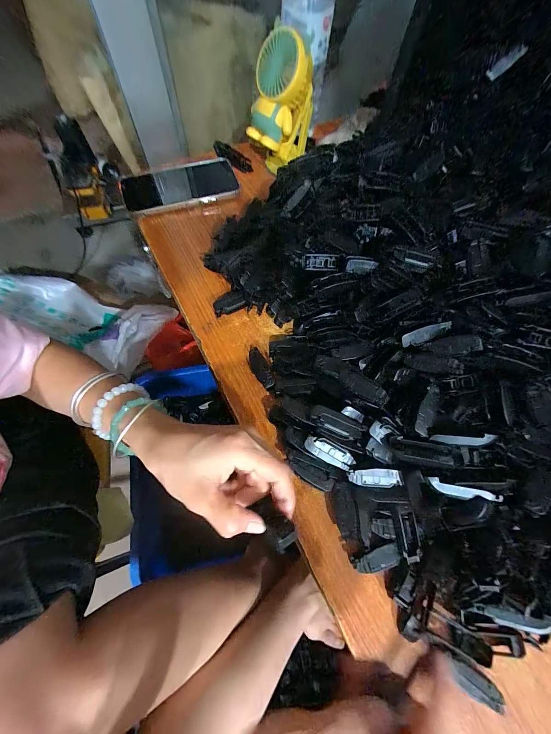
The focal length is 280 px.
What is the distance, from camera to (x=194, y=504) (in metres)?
0.191

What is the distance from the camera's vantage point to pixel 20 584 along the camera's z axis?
0.217 metres

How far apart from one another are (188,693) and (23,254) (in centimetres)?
153.1

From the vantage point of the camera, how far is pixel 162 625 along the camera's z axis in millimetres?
260

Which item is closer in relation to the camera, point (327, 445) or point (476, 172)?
point (327, 445)

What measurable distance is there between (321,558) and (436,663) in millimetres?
113

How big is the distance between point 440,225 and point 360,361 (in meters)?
0.181

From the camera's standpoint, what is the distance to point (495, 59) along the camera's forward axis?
0.370m

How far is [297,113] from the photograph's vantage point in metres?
0.381

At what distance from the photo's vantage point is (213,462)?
192 mm

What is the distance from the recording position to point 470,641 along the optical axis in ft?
0.747

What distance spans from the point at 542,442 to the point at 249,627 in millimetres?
378

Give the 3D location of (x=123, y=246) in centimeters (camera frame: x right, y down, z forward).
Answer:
(-59.8, -47.5, 111.4)

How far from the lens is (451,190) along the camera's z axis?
348 millimetres

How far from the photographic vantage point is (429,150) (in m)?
0.365

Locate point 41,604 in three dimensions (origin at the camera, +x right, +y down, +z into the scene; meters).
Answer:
(-0.178, 0.181, 0.215)

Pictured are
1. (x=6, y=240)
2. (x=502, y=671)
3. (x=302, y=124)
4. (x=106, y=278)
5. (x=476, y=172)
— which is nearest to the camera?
(x=502, y=671)

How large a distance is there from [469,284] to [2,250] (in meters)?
1.617

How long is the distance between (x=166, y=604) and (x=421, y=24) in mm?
671

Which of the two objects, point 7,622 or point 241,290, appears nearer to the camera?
point 7,622

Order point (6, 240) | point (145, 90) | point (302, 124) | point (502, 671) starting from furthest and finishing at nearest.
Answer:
point (6, 240)
point (145, 90)
point (302, 124)
point (502, 671)

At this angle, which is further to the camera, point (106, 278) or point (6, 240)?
point (6, 240)

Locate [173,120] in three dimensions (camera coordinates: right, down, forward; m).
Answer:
(-0.186, -0.449, 0.513)
